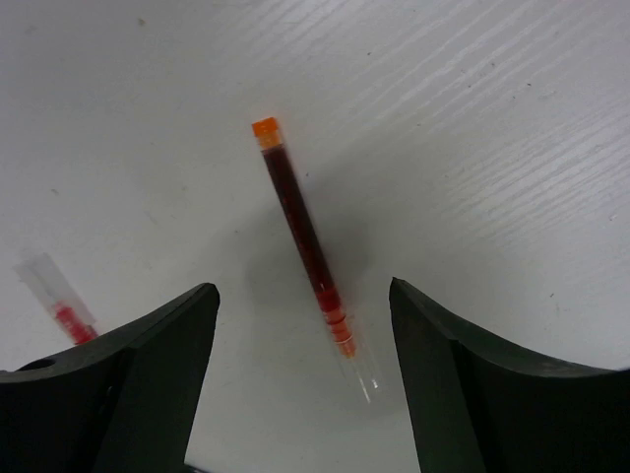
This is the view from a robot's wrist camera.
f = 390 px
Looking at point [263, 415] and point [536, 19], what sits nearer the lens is point [536, 19].
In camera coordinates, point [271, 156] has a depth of 16 cm.
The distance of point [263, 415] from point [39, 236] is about 15 cm.
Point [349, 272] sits 18 cm from the camera.
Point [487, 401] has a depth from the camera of 6 cm.
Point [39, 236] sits 19 cm from the camera.
